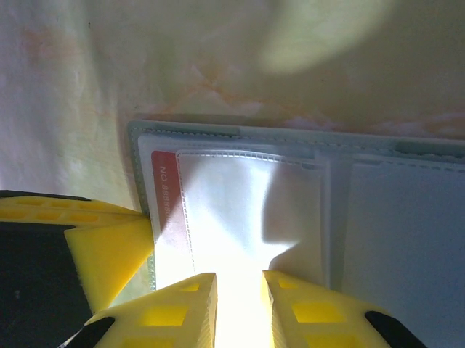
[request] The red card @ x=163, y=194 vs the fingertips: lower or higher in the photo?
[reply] The red card @ x=163, y=194 is higher in the photo.
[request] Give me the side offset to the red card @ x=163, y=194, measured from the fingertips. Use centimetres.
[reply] For the red card @ x=163, y=194: 3.2 centimetres to the left.
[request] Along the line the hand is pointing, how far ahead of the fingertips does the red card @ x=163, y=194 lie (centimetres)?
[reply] Roughly 3.7 centimetres ahead of the tips.
